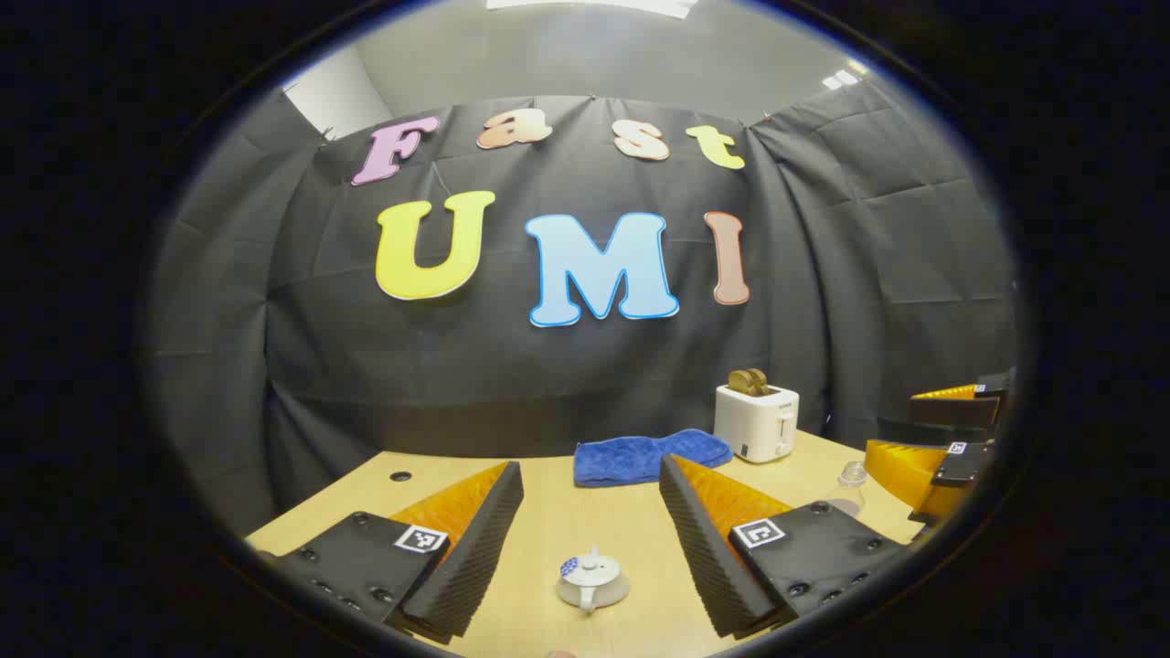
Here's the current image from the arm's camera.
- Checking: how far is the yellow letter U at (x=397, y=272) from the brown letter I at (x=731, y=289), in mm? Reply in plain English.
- As the crow flies, the yellow letter U at (x=397, y=272) to the brown letter I at (x=731, y=289) is 917 millimetres.
